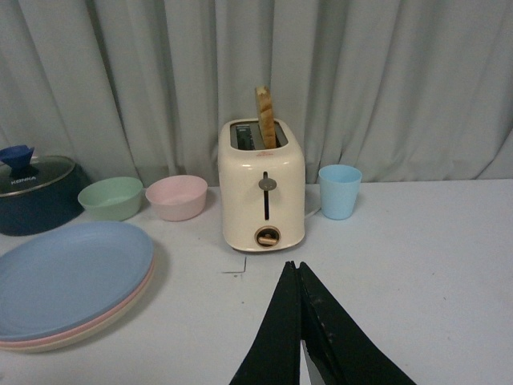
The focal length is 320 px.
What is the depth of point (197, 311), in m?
0.406
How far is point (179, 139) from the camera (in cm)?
63.5
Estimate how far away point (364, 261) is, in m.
0.489
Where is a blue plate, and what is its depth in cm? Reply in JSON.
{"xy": [70, 274], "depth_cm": 46.7}
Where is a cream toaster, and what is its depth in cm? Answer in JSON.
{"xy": [260, 180], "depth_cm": 42.8}
